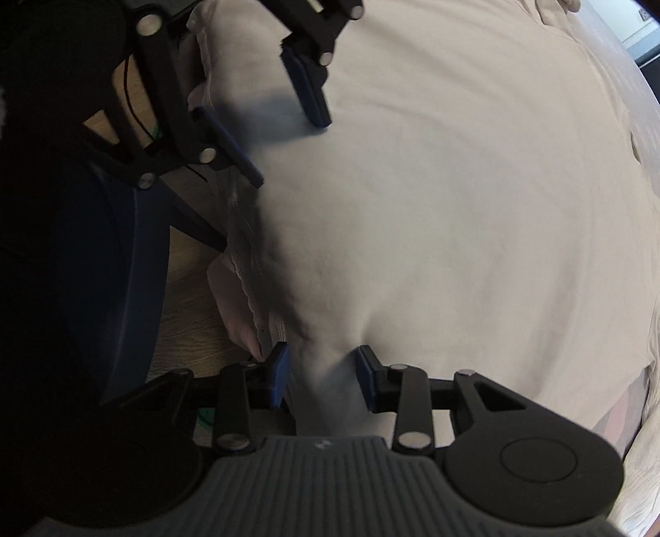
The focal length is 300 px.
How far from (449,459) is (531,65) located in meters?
0.381

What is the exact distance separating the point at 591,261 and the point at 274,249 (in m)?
0.285

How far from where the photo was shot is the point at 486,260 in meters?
0.182

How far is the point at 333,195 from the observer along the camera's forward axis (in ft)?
0.532

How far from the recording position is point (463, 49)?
0.196 meters

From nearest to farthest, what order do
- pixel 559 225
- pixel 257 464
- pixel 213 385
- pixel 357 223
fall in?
1. pixel 257 464
2. pixel 213 385
3. pixel 357 223
4. pixel 559 225

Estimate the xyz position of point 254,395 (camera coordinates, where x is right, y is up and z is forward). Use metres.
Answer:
(-0.022, -0.035, 0.091)

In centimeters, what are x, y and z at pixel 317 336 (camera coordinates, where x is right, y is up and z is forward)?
(-0.4, -2.8, 15.8)

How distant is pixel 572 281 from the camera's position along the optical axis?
207 millimetres

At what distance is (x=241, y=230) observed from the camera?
0.173 m

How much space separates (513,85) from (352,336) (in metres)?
0.269

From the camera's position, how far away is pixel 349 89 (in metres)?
0.174

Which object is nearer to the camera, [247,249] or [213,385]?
[213,385]

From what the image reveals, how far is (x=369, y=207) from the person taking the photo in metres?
0.165

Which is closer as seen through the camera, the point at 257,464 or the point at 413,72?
the point at 257,464

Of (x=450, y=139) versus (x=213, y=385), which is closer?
(x=213, y=385)

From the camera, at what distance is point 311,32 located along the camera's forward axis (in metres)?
0.101

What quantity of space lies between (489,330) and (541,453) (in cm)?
14.5

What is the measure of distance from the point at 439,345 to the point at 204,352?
73.6 centimetres

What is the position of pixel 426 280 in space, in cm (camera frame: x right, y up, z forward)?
(5.6, 0.1, 17.0)

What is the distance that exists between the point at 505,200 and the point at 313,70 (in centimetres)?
15.5

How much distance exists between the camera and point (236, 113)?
15.9cm

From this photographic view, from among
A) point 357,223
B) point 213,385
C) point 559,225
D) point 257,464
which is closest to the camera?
point 257,464
